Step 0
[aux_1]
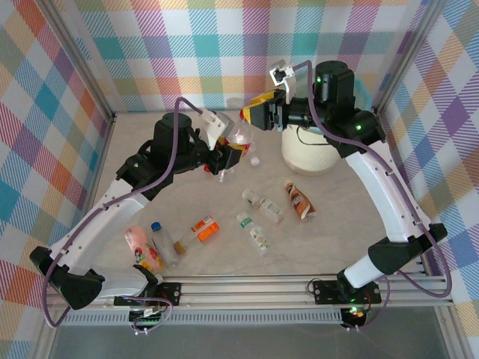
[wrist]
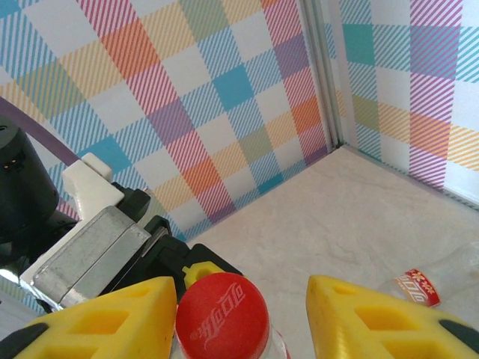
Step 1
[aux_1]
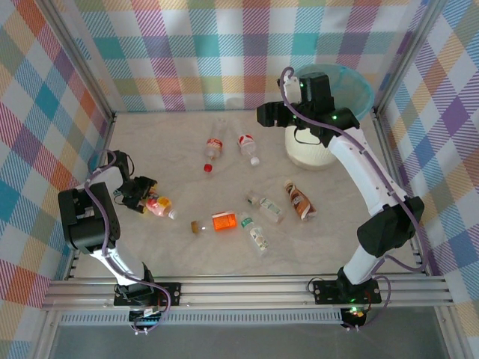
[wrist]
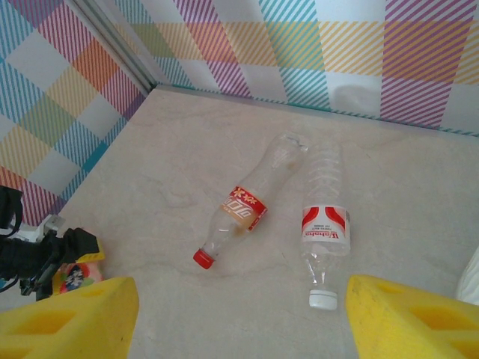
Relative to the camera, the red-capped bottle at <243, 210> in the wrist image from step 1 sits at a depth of 16.7 inches.
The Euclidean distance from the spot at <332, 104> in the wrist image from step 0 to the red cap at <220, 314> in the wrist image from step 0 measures 33.0 inches.
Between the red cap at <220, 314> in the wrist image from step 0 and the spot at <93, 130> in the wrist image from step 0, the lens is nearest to the red cap at <220, 314> in the wrist image from step 0.
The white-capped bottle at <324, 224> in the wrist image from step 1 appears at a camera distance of 14.4 inches.
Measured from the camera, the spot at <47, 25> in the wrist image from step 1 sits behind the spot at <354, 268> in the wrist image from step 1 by 8.3 inches.
